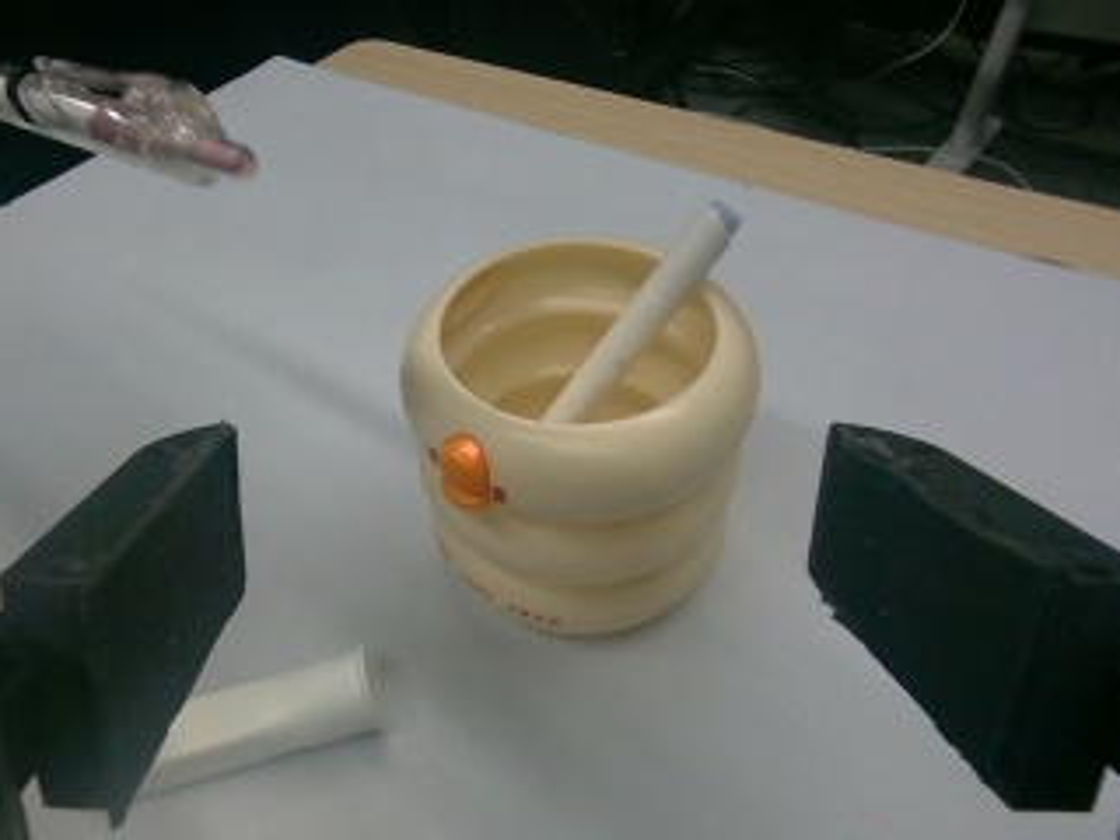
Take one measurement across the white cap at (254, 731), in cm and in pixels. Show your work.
Physical size ~ 2.4 cm
Edge pixels: (241, 682), (263, 760)
Size in pixels = sqrt((263 - 241)**2 + (760 - 682)**2) = 81 px
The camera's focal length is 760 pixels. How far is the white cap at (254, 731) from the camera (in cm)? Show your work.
Depth = focal length * physical size / size in pixels = 760 * 2.4 / 81 = 22.5 cm
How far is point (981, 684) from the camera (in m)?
0.070
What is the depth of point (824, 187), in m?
0.445
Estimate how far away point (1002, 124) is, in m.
1.487
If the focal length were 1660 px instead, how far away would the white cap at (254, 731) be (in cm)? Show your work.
Depth = focal length * physical size / size in pixels = 1660 * 2.4 / 81 = 49.2 cm
